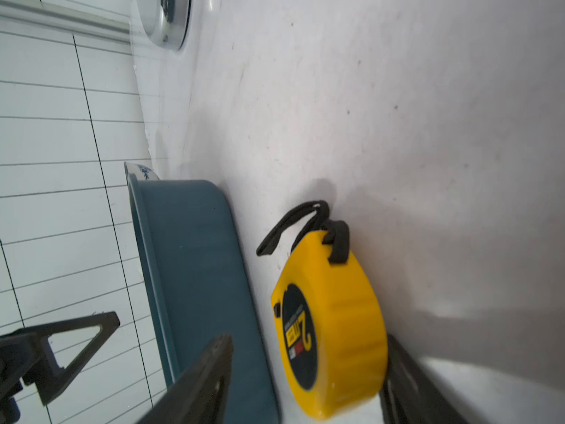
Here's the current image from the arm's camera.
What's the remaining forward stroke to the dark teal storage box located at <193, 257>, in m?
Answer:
I'd say 0.072 m.
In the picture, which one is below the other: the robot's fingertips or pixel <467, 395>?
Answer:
Pixel <467, 395> appears below the robot's fingertips in the picture.
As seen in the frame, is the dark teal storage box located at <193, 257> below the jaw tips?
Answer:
No.
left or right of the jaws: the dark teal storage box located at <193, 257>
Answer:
Pretty sure it's left.
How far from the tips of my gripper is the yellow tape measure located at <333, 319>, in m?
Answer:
Roughly 0.027 m.
